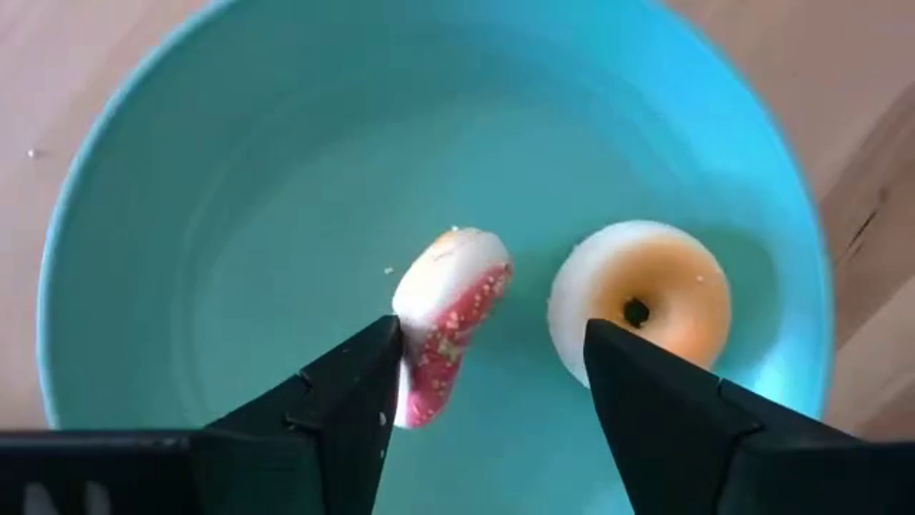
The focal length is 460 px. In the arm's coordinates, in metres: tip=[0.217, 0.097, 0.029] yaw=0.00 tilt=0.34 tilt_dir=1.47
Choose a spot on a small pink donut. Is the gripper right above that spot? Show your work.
Small pink donut: pixel (446, 328)
Spot straight below the gripper: (488, 321)
Offset right in the image ≈ -0.014 m
Offset up in the image ≈ 0.004 m
Image right, in the arm's axes = (cos(yaw), sin(yaw)) = (cos(0.00), sin(0.00)) = (1.000, 0.000)
Image up, in the arm's axes = (-sin(yaw), cos(yaw)) = (0.000, 1.000)
Move = offset right × image right + offset up × image up = -0.014 × (1.000, 0.000) + 0.004 × (0.000, 1.000) = (-0.014, 0.004) m
Goal = tip + move = (0.217, 0.097) + (-0.014, 0.004) = (0.203, 0.101) m
Length of the move = √((-0.014)² + 0.004²) = 0.015 m
Lined up (within 0.02 m)? 0.015 < 0.02, so yes
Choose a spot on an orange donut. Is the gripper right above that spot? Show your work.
Orange donut: pixel (646, 303)
Spot straight below the gripper: (488, 321)
Offset right in the image ≈ 0.043 m
Offset up in the image ≈ 0.007 m
Image right, in the arm's axes = (cos(yaw), sin(yaw)) = (cos(0.00), sin(0.00)) = (1.000, 0.000)
Image up, in the arm's axes = (-sin(yaw), cos(yaw)) = (0.000, 1.000)
Move = offset right × image right + offset up × image up = 0.043 × (1.000, 0.000) + 0.007 × (0.000, 1.000) = (0.043, 0.007) m
Goal = tip + move = (0.217, 0.097) + (0.043, 0.007) = (0.260, 0.104) m
Length of the move = √(0.043² + 0.007²) = 0.044 m
Lined up (within 0.02 m)? 0.044 ≥ 0.02, so no
